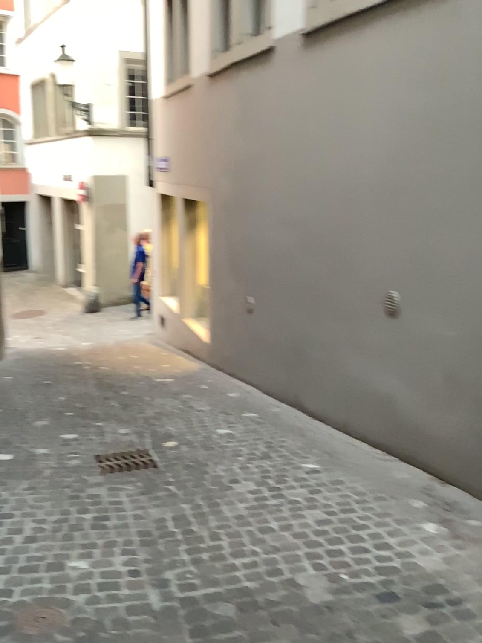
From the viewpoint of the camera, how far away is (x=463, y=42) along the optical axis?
349cm

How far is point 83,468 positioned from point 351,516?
175cm

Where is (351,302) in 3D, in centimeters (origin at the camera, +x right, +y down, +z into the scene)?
(77, -14, 477)

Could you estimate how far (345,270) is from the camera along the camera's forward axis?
482 centimetres

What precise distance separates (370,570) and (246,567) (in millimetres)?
522

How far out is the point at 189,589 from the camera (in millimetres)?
2771

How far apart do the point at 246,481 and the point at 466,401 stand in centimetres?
132

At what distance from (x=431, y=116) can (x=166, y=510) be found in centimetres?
256

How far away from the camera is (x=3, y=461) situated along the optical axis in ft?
14.3

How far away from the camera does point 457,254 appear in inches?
144

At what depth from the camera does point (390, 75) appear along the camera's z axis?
4114 mm

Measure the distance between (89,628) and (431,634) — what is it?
1.21 metres

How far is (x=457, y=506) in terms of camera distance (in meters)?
3.55

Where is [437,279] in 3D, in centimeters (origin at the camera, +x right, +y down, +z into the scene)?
(110, -23, 384)

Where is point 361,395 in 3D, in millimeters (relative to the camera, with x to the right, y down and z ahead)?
(825, 502, 4736)

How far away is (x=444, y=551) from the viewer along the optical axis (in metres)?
3.04

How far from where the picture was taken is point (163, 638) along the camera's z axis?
2.44 m
